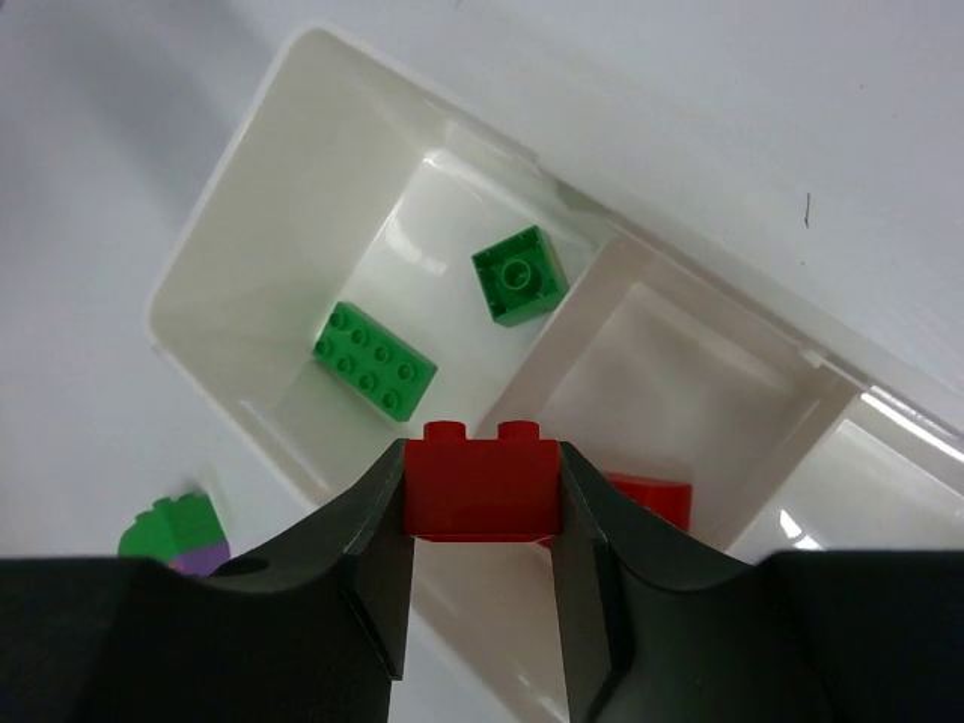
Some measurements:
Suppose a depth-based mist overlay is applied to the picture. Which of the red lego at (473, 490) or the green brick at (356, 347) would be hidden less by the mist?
the red lego
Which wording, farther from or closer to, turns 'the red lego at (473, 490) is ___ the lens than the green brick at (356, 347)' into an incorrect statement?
farther from
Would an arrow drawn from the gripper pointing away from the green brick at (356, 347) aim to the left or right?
right
